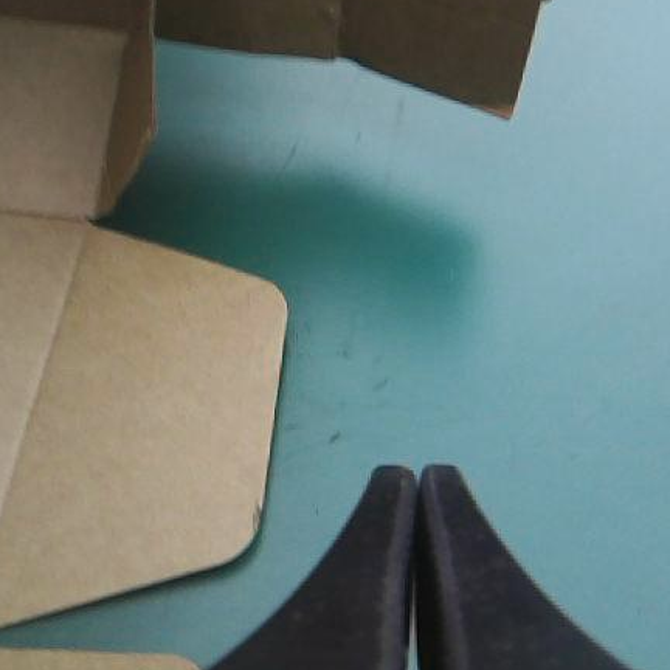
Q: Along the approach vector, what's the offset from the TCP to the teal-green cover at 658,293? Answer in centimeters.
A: 24.4cm
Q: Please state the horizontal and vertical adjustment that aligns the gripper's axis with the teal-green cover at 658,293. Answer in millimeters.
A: 117mm to the right, 45mm down
